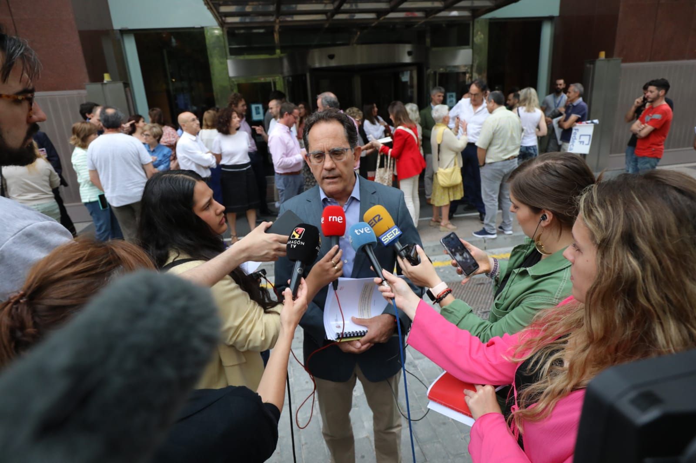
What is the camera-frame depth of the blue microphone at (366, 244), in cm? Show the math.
Edge pixels: (358, 222), (382, 281)
Actual size across the line of sight ≈ 29.4 cm
Size in the image = √((382 - 358)² + (281 - 222)²) = 64 px
Focal length ≈ 400 px
Distance from the camera = focal length · actual size / size in the image = 400 · 29.4 / 64 = 183.8 cm
